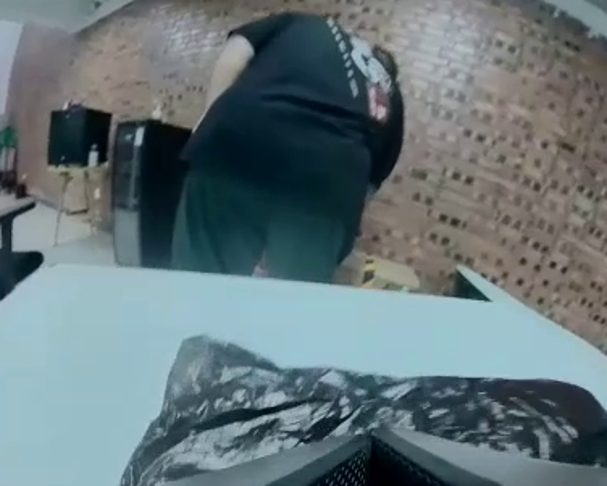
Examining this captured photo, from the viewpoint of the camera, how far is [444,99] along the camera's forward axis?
3.661ft

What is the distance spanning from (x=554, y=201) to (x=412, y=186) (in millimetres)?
814

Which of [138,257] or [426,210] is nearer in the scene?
[426,210]

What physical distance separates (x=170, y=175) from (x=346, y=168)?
4.893 ft

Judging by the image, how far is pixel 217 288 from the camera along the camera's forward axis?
26.0 cm

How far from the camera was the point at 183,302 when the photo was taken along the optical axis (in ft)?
0.74

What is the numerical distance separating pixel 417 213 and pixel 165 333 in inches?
52.10

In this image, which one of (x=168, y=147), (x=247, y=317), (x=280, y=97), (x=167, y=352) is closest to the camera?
(x=167, y=352)

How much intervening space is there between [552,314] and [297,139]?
1681mm

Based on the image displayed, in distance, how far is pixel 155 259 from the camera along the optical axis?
5.507 feet

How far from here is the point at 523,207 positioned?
1.01m

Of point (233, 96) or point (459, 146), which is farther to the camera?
point (459, 146)

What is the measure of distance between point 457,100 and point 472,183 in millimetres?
451

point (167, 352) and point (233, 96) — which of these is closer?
point (167, 352)

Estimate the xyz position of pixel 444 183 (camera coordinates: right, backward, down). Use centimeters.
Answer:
(72.7, -117.8, -35.2)

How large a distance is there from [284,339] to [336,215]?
0.43m

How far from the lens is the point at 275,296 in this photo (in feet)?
0.87

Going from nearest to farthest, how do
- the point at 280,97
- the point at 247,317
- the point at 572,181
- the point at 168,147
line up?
the point at 247,317 < the point at 280,97 < the point at 572,181 < the point at 168,147

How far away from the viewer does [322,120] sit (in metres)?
0.53

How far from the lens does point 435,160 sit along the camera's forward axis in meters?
1.18

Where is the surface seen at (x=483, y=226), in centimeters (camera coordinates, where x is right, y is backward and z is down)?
(95.7, -111.7, -13.5)

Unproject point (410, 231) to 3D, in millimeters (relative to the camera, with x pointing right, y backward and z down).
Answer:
(589, -1288, -81)

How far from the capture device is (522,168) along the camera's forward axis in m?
0.99
